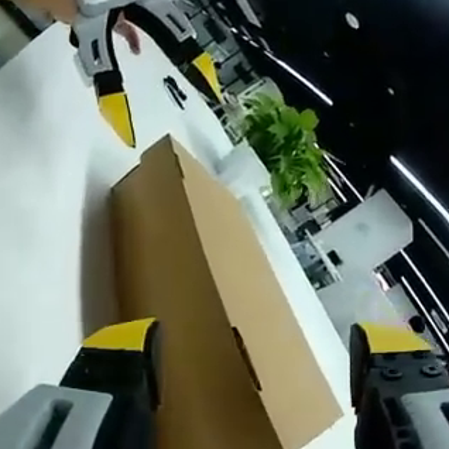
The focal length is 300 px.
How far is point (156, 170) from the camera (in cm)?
28.5
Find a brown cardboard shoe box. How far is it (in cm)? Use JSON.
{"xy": [247, 397], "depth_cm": 13.0}
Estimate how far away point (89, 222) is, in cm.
25.0
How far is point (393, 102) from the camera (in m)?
3.26
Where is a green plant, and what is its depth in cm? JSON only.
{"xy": [280, 130], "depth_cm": 80.1}
